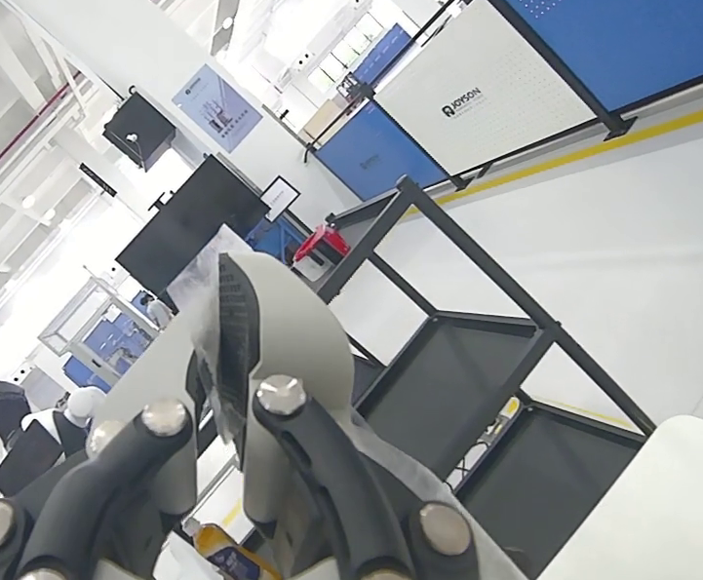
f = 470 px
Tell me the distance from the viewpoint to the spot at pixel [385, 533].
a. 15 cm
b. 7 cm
b
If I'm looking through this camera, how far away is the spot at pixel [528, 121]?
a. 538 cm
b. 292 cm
b
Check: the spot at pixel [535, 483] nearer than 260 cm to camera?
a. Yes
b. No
a
